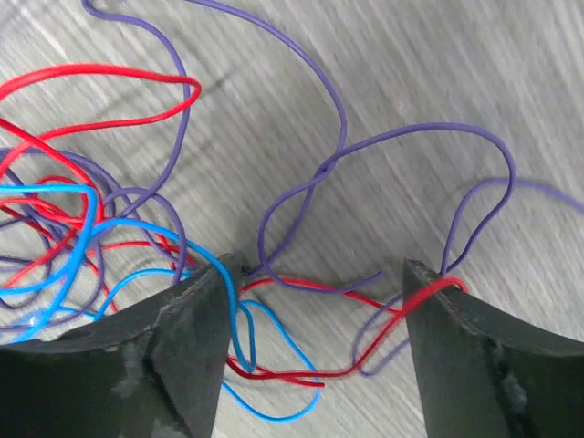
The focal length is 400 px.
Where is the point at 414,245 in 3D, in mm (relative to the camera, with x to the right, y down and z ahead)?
(47, 10, 146)

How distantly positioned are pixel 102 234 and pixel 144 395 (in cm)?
9.3

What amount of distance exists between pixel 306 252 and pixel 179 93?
0.071 meters

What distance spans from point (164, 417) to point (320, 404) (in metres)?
0.110

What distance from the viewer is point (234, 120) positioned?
0.444 ft

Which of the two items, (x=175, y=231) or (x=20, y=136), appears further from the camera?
(x=175, y=231)

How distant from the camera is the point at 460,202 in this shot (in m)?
0.139

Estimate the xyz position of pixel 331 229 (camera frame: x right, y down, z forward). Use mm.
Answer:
(15, 4, 147)

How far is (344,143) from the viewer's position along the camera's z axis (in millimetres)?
135

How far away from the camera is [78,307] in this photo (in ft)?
0.550

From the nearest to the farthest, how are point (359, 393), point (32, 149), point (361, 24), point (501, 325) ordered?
1. point (501, 325)
2. point (361, 24)
3. point (32, 149)
4. point (359, 393)

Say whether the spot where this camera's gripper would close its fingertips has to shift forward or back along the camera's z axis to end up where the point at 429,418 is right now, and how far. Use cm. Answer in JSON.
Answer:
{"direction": "back", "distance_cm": 4.1}

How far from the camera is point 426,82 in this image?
4.94 inches

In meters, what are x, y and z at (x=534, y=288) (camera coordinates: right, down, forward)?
(0.097, 0.028, 0.149)

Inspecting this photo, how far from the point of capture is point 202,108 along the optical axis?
135 mm

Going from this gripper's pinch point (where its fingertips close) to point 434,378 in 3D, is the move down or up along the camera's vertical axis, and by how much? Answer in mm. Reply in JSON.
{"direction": "down", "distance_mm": 25}

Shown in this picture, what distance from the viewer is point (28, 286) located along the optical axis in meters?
0.147

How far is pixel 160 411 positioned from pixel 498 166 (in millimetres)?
126

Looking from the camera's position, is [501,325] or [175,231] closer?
[501,325]

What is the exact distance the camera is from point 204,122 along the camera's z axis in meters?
0.137

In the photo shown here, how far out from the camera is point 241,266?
0.152m

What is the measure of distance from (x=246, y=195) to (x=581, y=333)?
15.0 cm

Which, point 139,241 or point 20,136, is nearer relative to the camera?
point 20,136

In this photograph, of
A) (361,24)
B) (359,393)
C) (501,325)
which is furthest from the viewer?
(359,393)

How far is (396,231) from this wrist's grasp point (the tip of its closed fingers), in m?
0.031

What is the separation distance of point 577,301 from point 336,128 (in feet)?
0.396

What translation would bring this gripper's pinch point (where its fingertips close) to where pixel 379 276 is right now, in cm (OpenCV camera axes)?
(2.3, 0.5, 0.3)
